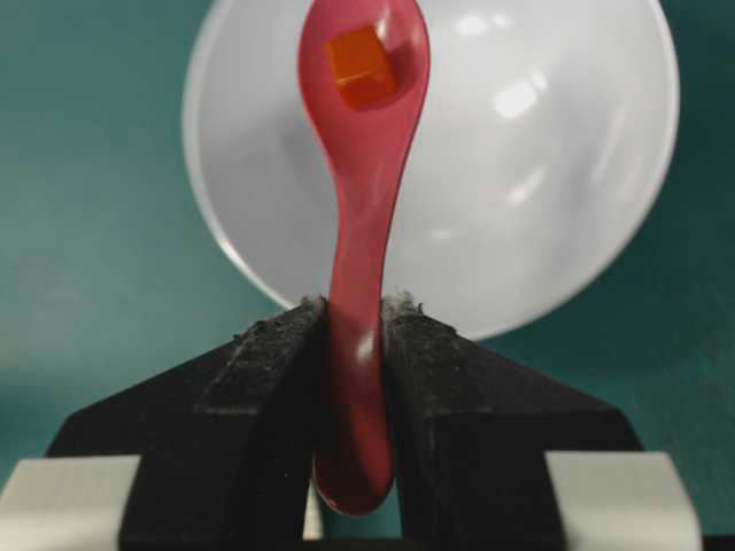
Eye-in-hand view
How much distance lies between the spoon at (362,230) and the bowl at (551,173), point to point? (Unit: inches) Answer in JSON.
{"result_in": 4.9}
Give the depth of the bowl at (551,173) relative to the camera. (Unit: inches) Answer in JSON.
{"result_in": 10.4}
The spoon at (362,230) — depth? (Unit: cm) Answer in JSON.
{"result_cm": 16.3}
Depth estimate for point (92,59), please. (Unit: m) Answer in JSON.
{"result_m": 0.349}
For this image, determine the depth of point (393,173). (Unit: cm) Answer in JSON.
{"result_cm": 16.4}
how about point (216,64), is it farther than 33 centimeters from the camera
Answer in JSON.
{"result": false}
